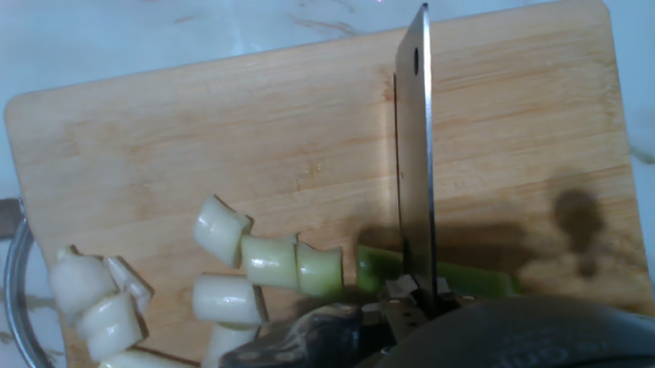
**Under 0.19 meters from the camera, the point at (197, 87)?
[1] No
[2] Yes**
1

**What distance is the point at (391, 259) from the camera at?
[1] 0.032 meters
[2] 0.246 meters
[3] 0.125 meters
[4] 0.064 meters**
2

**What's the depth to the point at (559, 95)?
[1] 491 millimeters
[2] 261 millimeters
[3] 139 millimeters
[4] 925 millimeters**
2

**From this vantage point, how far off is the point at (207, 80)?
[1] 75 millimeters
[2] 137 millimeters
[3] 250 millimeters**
3

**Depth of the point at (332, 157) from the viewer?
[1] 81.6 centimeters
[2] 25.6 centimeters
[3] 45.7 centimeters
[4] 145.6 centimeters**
2

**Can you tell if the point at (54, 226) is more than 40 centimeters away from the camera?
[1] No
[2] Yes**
1

